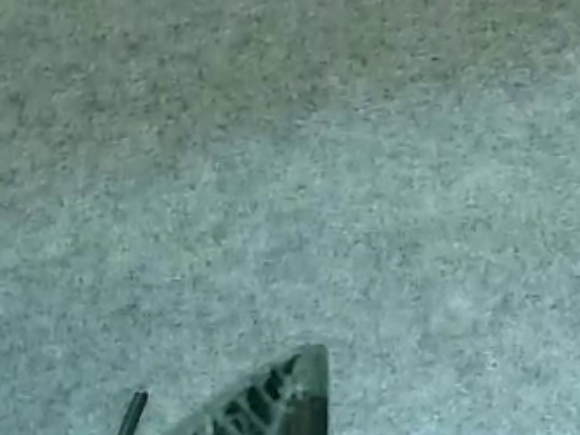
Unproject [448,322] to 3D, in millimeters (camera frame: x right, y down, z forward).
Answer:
(62, 42, 311)

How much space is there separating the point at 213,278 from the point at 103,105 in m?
0.09

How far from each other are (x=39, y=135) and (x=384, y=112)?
0.15 meters

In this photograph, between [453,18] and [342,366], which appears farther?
[453,18]

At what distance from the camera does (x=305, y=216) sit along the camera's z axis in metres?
0.33

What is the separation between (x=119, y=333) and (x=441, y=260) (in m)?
0.13

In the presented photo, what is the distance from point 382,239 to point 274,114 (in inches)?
2.93

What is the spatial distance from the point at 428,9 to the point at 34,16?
178mm

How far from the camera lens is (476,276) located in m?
0.32

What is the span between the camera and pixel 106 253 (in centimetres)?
32.9

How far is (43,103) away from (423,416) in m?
0.21

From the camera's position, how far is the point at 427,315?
313 millimetres

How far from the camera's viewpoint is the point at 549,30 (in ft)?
1.19

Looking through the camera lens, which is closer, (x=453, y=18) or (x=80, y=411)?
(x=80, y=411)

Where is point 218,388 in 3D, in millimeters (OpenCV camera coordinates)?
(-26, 64, 305)

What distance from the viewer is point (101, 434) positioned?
0.30 meters

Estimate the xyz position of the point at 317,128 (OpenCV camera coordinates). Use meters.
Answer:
(0.012, -0.039, 0.348)

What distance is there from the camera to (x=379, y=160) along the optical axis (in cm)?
34.0

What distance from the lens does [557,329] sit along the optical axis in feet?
1.01

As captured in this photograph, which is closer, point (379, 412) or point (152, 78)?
point (379, 412)

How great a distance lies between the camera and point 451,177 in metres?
0.34
